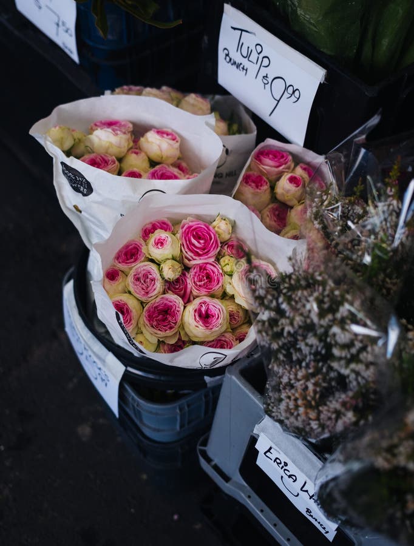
z offset the price tag at (268, 74) from the dried heather bouquet at (322, 352) ... 31.1 centimetres
depth reading for the spot at pixel (252, 87) ... 123.0 centimetres
camera depth of the white paper wrapping at (175, 215) ... 115.2 centimetres
